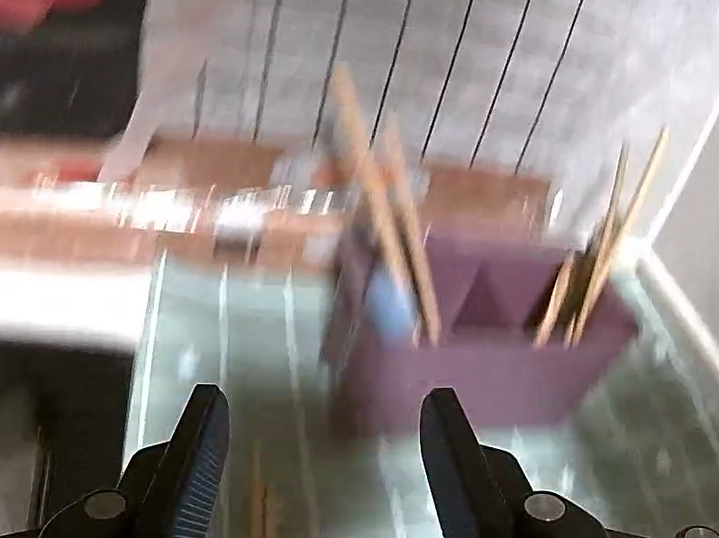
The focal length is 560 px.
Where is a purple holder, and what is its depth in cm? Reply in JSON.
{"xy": [491, 285], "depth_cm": 35.6}
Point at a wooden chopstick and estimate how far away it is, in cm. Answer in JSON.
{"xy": [411, 225], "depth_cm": 32.5}
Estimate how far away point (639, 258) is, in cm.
48.4
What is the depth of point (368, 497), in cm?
30.5
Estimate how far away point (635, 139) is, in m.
0.408
